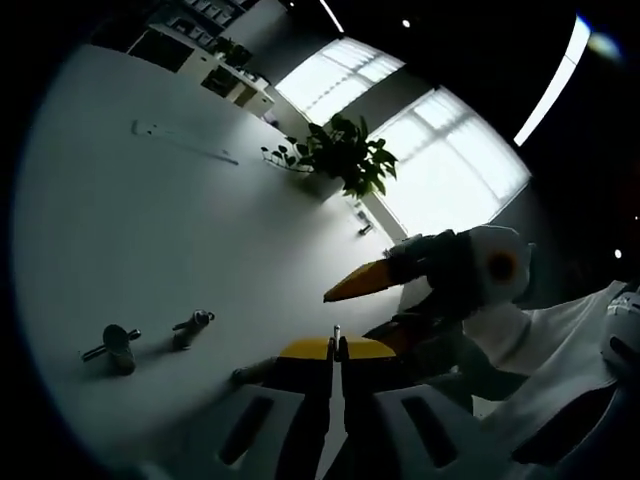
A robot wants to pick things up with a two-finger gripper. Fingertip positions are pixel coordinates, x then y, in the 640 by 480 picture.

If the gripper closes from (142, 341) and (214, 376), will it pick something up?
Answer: No

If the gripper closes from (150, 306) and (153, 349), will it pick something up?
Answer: No

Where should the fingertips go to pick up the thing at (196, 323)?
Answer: [[181, 310], [187, 350]]

